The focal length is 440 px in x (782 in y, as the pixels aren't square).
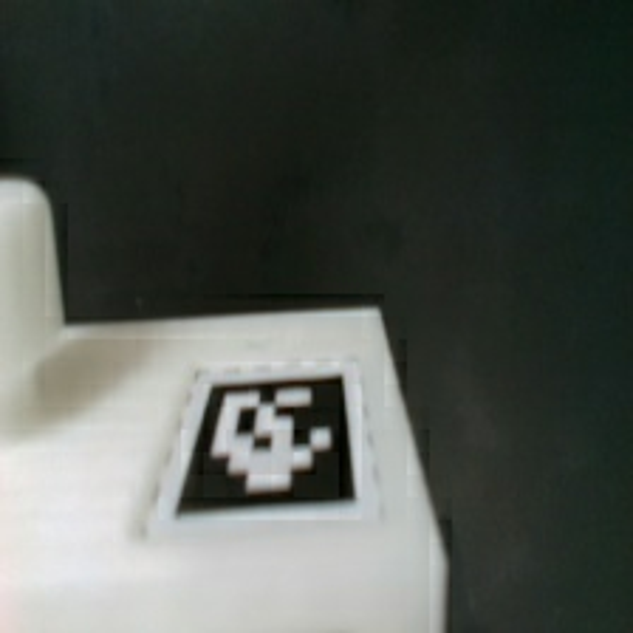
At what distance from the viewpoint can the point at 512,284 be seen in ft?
0.429

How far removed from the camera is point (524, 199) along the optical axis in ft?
0.414

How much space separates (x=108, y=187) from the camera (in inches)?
4.98

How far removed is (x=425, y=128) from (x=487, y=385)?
49mm

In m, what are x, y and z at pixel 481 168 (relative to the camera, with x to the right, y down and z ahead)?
(0.045, -0.023, 0.125)

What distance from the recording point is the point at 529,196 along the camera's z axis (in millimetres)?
126

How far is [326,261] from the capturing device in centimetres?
13.0

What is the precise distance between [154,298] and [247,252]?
0.095ft

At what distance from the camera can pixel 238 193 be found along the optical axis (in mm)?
126

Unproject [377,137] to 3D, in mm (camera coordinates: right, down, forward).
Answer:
(16, -27, 123)

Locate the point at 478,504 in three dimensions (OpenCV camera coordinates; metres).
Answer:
(0.051, 0.035, 0.144)

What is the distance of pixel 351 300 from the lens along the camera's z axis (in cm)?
13.2

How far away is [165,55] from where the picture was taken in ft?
0.394

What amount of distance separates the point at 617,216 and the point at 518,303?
30 mm

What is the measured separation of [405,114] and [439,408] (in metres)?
0.051

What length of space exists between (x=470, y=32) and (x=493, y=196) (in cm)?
2.6

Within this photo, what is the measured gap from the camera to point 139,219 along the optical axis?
128mm
